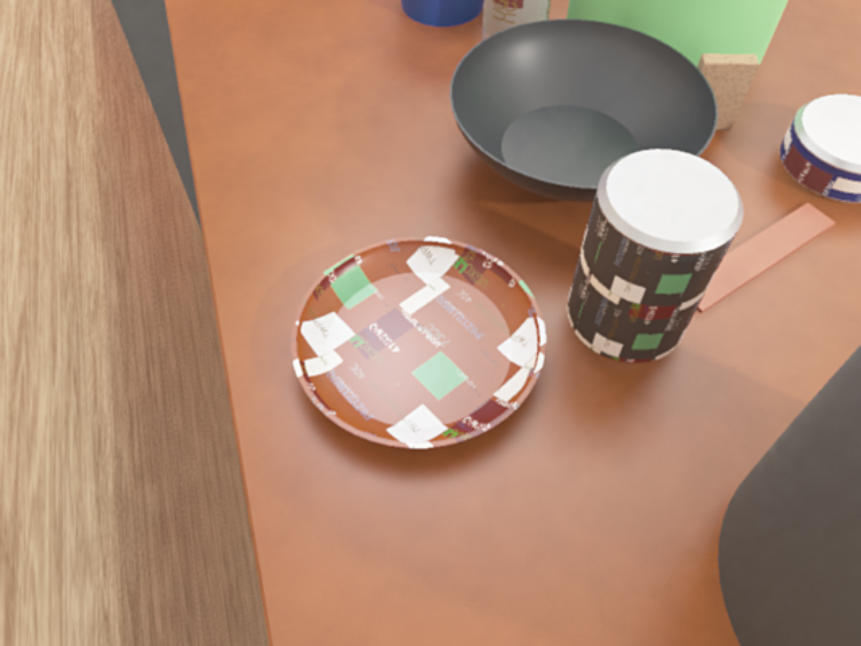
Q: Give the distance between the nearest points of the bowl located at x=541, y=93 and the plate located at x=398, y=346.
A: 5.0 centimetres
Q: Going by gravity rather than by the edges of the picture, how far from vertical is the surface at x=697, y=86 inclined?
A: 21 degrees
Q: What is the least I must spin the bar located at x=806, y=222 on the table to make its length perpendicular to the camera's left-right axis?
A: 55 degrees
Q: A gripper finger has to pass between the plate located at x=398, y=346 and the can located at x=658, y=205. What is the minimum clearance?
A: 2.0 centimetres
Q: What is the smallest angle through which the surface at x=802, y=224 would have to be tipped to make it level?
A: 0 degrees
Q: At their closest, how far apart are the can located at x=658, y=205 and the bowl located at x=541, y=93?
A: 2.2 centimetres
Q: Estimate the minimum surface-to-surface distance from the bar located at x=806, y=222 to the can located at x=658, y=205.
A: 0.6 centimetres
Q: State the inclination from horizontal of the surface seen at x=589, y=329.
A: 90 degrees
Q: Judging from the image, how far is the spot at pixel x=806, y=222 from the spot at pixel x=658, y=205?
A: 20.2 centimetres
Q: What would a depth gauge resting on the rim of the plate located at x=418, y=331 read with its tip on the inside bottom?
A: 1.4 centimetres
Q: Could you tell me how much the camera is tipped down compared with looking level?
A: 55 degrees
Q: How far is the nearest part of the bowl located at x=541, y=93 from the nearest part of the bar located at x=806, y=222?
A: 6.3 centimetres
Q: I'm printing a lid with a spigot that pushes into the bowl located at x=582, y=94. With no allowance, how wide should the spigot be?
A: 18.1 centimetres
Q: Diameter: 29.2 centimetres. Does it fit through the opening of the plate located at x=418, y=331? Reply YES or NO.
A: NO
